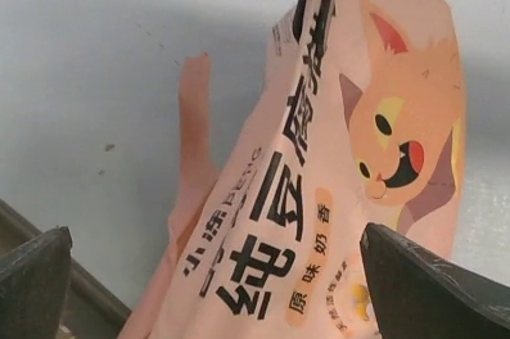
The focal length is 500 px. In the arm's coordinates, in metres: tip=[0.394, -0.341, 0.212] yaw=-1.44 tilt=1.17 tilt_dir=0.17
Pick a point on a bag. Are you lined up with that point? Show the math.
Bag: pixel (256, 298)
Spot straight below the gripper: (231, 241)
Error right in the image ≈ 0.008 m
Error up in the image ≈ -0.020 m
Image right, in the arm's axes = (cos(yaw), sin(yaw)) = (cos(-1.44), sin(-1.44)) = (0.130, -0.991)
Image up, in the arm's axes = (-sin(yaw), cos(yaw)) = (0.991, 0.130)
Move = error right × image right + error up × image up = 0.008 × (0.130, -0.991) + (-0.020) × (0.991, 0.130) = (-0.019, -0.011) m
Goal = tip + move = (0.394, -0.341) + (-0.019, -0.011) = (0.375, -0.352) m
Length of the move = √((-0.019)² + (-0.011)²) = 0.022 m
Lined up (within 0.02 m)? 0.022 ≥ 0.02, so no
